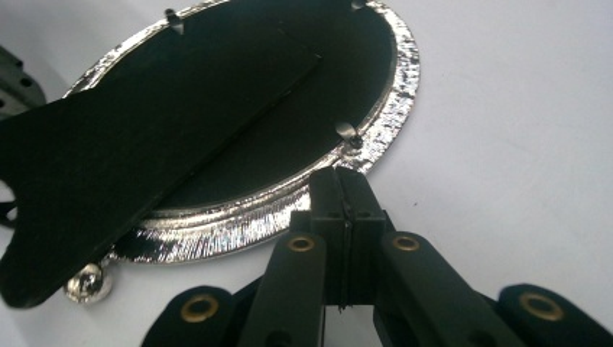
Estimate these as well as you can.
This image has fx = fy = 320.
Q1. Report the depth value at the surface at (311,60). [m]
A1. 0.134 m

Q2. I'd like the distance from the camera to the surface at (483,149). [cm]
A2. 13.2 cm

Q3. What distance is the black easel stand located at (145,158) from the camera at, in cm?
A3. 9.7 cm

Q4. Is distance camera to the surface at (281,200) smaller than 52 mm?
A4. Nope

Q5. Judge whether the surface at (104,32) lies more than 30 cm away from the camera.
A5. Nope

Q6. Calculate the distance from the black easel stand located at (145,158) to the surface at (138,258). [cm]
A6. 3.2 cm

